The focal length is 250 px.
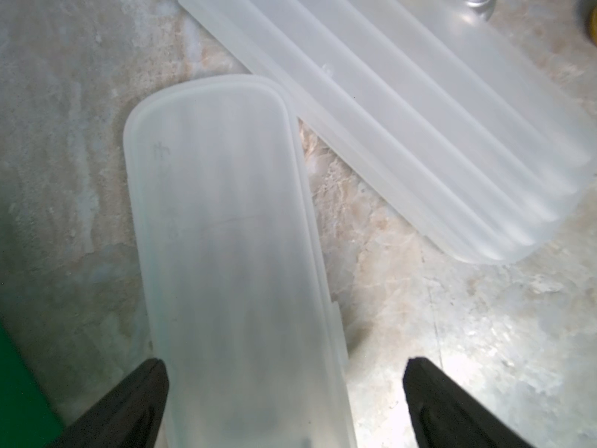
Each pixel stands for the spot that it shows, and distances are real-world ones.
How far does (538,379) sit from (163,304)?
7.17 inches

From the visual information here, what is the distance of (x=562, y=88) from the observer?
0.13m

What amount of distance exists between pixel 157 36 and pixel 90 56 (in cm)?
3.5

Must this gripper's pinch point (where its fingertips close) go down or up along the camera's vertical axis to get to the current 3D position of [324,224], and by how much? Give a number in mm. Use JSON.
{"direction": "up", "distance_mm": 50}

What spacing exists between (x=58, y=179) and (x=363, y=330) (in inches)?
6.34

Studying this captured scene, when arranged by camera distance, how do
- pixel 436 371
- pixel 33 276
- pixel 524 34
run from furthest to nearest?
pixel 524 34 → pixel 33 276 → pixel 436 371

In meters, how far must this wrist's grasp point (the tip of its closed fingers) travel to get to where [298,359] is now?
0.02

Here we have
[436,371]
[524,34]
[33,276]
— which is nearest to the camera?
[436,371]

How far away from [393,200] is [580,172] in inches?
3.82

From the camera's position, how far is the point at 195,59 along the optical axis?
0.399 feet

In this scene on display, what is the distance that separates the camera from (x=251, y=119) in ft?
0.39

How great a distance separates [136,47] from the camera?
0.12 metres

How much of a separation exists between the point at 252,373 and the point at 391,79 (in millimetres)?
145

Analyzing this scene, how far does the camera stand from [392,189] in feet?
0.40

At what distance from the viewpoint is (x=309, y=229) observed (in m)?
0.12

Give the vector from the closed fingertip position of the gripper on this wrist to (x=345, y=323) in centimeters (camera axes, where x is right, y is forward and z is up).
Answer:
(2.6, 2.5, 0.7)

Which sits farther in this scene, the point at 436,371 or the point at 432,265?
the point at 432,265

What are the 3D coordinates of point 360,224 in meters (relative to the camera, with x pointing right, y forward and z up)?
(0.029, 0.122, 0.000)

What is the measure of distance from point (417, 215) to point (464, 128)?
4.6cm

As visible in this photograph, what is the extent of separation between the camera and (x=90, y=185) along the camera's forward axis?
0.379ft

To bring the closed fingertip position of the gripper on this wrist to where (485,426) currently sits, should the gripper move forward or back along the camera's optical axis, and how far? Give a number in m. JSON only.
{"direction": "back", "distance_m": 0.031}

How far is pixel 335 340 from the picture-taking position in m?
0.12

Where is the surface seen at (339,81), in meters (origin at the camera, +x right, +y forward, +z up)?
(0.019, 0.122, 0.064)

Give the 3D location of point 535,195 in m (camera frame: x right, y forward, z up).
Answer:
(0.117, 0.130, 0.013)

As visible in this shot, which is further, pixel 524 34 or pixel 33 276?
pixel 524 34

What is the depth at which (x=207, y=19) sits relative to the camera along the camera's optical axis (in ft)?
0.40
